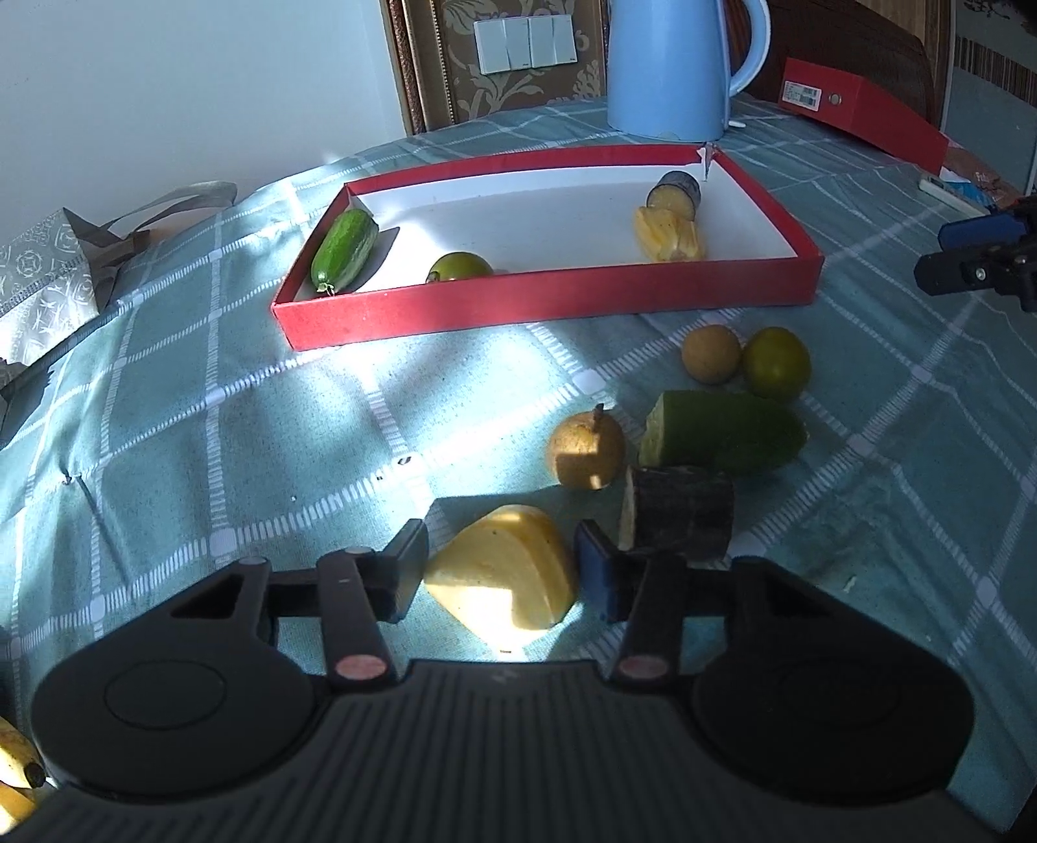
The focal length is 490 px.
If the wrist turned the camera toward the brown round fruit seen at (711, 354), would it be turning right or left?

right

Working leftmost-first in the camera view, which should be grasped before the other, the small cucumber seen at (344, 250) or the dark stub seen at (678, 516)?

the small cucumber

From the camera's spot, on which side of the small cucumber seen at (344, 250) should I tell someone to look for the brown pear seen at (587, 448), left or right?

right

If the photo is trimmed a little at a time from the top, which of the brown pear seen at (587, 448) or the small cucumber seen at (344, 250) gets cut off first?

the small cucumber

